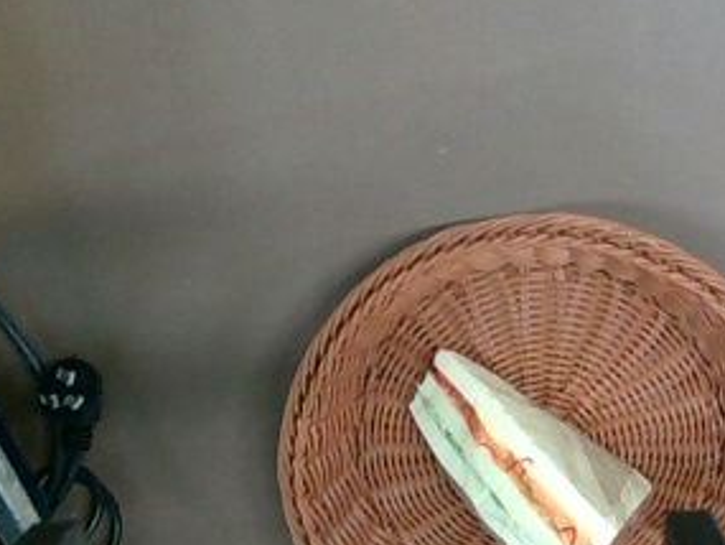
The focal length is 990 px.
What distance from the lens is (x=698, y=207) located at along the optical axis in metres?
0.55

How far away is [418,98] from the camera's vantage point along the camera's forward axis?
555mm

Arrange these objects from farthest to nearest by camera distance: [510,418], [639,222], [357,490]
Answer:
1. [357,490]
2. [639,222]
3. [510,418]

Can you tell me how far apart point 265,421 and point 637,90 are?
0.30 metres

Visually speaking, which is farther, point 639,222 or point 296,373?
point 296,373

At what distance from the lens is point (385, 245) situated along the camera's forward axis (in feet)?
1.91

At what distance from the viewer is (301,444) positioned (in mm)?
564

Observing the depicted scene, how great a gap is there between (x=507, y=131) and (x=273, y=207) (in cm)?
14.3

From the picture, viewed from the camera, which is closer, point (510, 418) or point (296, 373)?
point (510, 418)

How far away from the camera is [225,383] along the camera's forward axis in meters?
0.62

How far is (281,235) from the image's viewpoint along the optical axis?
1.927 ft

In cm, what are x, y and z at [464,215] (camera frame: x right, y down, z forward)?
(6.0, -3.3, 56.9)

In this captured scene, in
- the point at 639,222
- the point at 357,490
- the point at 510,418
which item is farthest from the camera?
the point at 357,490

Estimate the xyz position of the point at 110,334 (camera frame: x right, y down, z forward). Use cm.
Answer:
(-14.7, 3.6, 61.8)

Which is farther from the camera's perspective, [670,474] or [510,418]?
[670,474]

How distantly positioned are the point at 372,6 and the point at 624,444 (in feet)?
0.96

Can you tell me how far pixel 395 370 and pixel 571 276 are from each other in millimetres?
117

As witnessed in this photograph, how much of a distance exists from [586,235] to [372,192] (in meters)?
0.13

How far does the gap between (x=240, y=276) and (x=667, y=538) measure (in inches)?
18.64

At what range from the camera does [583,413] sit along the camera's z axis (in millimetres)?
567

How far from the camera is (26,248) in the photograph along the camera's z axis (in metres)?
0.61

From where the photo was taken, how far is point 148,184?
59.0 centimetres

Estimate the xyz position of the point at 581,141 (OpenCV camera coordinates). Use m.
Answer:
(0.125, -0.075, 0.548)
